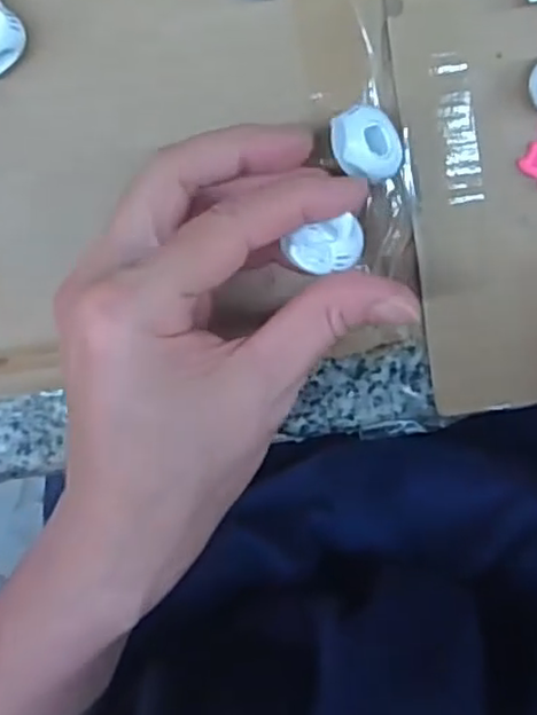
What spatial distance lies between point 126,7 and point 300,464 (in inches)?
10.00

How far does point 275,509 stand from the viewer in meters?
0.406

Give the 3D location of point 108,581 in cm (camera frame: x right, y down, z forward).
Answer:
(-4.2, 5.9, 22.6)

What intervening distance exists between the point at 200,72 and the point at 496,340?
0.138 metres

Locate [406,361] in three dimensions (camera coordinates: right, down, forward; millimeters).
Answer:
(51, 0, 276)

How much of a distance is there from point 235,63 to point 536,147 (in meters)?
0.106

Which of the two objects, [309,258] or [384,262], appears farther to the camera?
[384,262]

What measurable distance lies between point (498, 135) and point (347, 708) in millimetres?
188

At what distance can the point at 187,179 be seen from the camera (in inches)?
8.53

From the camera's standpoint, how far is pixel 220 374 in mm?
209

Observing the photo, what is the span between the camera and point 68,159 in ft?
0.858

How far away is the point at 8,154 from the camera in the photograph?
0.870 ft

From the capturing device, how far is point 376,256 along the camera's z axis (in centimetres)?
26.0

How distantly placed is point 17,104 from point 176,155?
0.080m

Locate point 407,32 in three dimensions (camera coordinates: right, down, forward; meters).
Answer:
(0.046, -0.109, 0.238)

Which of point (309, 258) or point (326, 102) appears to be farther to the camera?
point (326, 102)

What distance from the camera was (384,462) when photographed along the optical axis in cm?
40.5

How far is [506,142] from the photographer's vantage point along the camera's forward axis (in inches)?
9.55

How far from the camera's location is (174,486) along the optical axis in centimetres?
21.4

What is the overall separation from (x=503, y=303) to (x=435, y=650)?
0.404 feet
